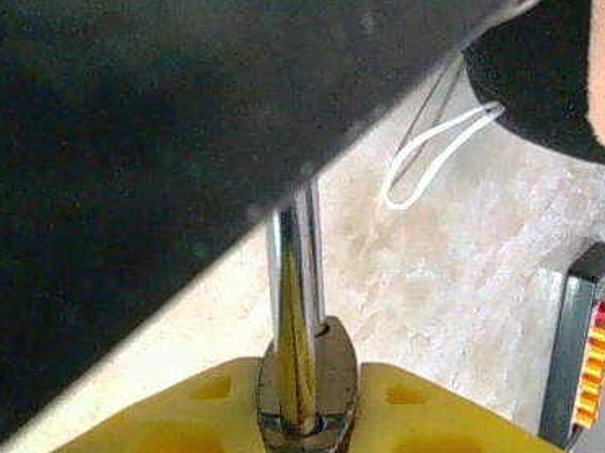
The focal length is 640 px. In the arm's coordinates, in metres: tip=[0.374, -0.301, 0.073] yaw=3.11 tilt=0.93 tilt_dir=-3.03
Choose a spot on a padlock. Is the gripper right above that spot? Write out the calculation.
Padlock: at (308, 411)
Spot straight below the gripper: (85, 282)
Gap right in the image ~ -0.010 m (as if seen from straight overhead; perspective puts the point's pixel right of the landing spot)
Gap up in the image ~ 0.009 m (as if seen from straight overhead; perspective puts the point's pixel below the landing spot)
Image right, in the arm's axes = (cos(yaw), sin(yaw)) = (cos(3.11), sin(3.11)) = (-1.000, 0.032)
Image up, in the arm's axes = (-sin(yaw), cos(yaw)) = (-0.032, -1.000)
Move = gap right * image right + gap up * image up = -0.010 * (-1.000, 0.032) + 0.009 * (-0.032, -1.000) = (0.010, -0.009) m
New position = tip + move = (0.374, -0.301) + (0.010, -0.009) = (0.384, -0.310) m
Distance to move = sqrt(0.010**2 + (-0.009)**2) = 0.013 m
Lined up (within 0.02 m)? 0.013 < 0.02, so yes
